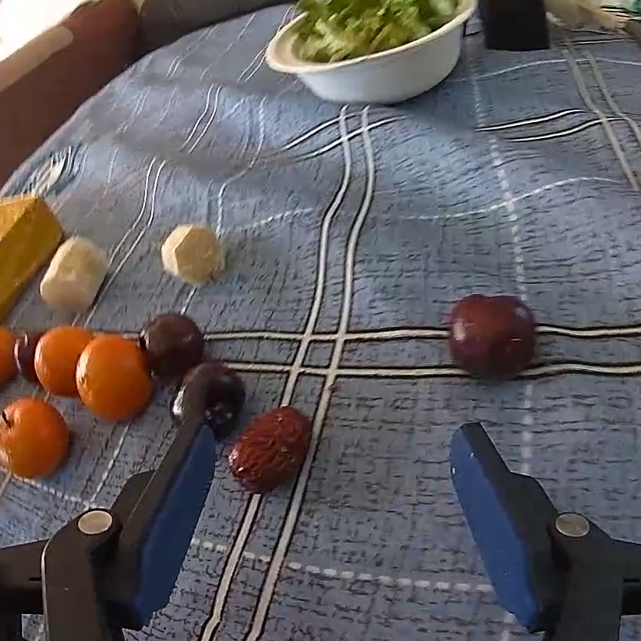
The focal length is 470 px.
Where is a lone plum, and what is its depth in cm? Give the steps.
Position in the image: (493, 345)
Edge pixels: (491, 379), (493, 295)
Size in the image = sqrt((493 - 491)**2 + (379 - 295)**2) = 84 px
True size ~ 2.6 cm
Depth = focal length * true size / size in the image = 470 * 2.6 / 84 = 14.5 cm
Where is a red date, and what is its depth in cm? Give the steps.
Position in the image: (272, 449)
Edge pixels: (247, 424), (297, 474)
Size in the image = sqrt((297 - 247)**2 + (474 - 424)**2) = 71 px
True size ~ 2.3 cm
Depth = focal length * true size / size in the image = 470 * 2.3 / 71 = 15.2 cm
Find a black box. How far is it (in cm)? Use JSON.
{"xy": [514, 19], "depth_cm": 28.9}
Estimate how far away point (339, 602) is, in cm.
11.5
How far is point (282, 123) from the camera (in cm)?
30.1
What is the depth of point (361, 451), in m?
0.148
